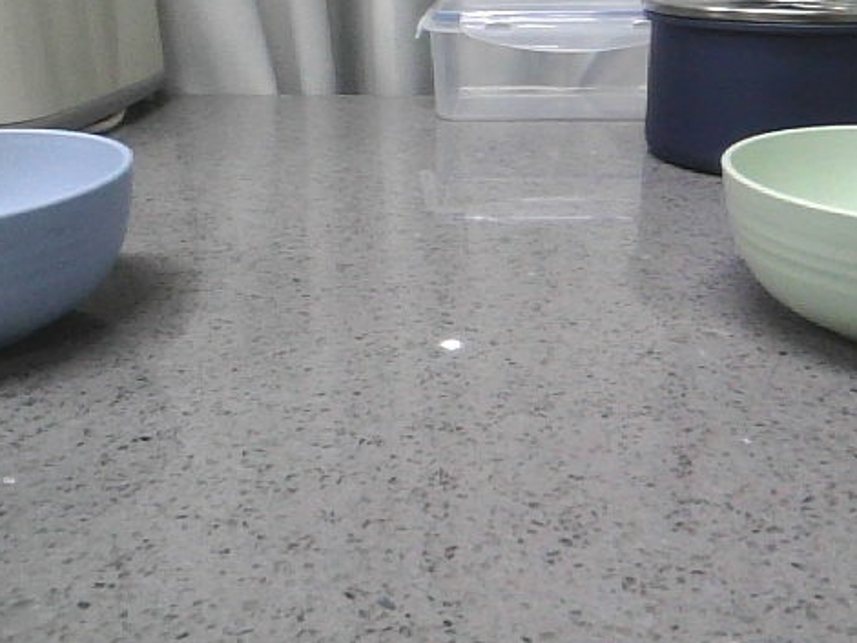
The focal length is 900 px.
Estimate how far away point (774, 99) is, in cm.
48.0
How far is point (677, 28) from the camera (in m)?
0.502
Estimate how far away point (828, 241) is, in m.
0.270
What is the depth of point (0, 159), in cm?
36.2
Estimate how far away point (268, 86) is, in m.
0.750
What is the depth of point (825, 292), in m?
0.281
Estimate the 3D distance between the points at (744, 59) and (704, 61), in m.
0.023
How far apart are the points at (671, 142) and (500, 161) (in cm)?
17.0
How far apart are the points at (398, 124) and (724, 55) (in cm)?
36.8
